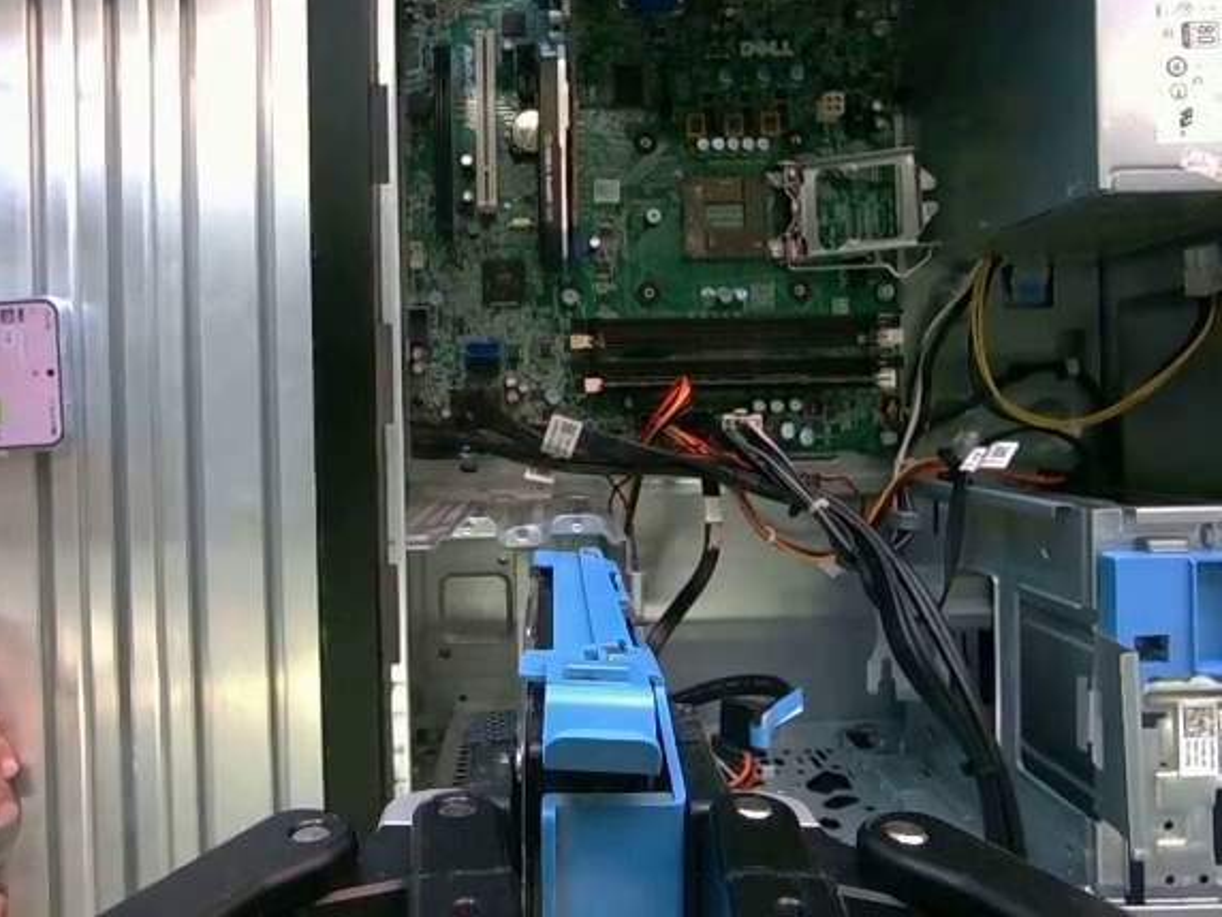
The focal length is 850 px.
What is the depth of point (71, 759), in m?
0.440
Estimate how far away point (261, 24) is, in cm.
43.7
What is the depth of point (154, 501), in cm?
43.9
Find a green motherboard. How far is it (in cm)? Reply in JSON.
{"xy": [663, 281], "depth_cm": 41.9}
